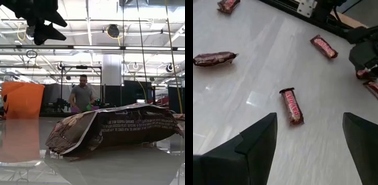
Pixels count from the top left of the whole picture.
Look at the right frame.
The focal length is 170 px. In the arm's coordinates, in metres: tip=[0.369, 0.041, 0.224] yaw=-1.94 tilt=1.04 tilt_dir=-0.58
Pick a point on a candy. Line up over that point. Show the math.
Candy: pixel (291, 106)
Going straight down, the gripper lands at: (257, 182)
Error right in the image ≈ 0.049 m
Error up in the image ≈ 0.148 m
Image right, in the arm's axes = (cos(yaw), sin(yaw)) = (cos(-1.94), sin(-1.94)) = (-0.361, -0.933)
Image up, in the arm's axes = (-sin(yaw), cos(yaw)) = (0.933, -0.361)
Move = error right · image right + error up · image up = 0.049 · (-0.361, -0.933) + 0.148 · (0.933, -0.361) = (0.120, -0.099) m
New position = tip + move = (0.369, 0.041) + (0.120, -0.099) = (0.489, -0.058) m
Length of the move = √(0.120² + (-0.099)²) = 0.156 m
Lined up before the move (within 0.02 m)? 0.156 ≥ 0.02, so no
